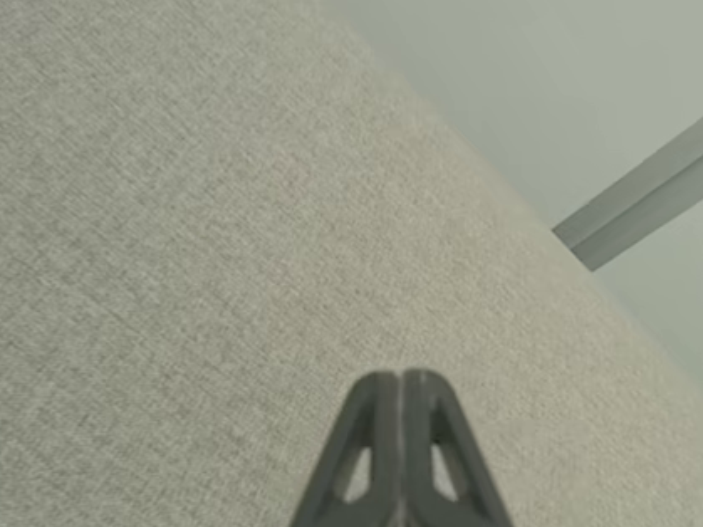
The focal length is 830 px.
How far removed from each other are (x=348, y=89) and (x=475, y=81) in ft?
1.335

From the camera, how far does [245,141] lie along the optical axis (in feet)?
0.919

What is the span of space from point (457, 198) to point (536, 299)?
5.7cm

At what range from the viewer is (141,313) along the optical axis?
0.675ft

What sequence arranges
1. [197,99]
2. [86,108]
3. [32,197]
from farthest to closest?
[197,99]
[86,108]
[32,197]

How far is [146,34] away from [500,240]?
0.179 meters

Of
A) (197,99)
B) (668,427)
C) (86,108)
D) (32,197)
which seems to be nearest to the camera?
(32,197)

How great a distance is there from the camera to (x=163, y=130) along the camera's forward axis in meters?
0.253

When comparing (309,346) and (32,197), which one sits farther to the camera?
(309,346)

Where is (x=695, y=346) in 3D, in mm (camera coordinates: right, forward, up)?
(368, 867, -89)

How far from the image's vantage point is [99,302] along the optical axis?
0.199m

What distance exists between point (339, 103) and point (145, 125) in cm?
11.3

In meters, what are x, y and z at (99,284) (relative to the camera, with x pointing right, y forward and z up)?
(-0.061, 0.202, -0.005)

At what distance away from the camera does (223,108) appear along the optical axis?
0.281 metres

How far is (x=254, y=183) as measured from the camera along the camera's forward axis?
268 millimetres

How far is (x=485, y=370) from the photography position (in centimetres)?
29.7

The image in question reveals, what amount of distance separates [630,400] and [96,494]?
0.896ft

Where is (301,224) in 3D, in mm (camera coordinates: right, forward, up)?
(-16, 272, 12)

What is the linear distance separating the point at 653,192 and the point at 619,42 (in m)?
0.149

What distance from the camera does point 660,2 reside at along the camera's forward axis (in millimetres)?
668

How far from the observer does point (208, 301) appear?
22.3 centimetres

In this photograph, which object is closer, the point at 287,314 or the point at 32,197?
the point at 32,197
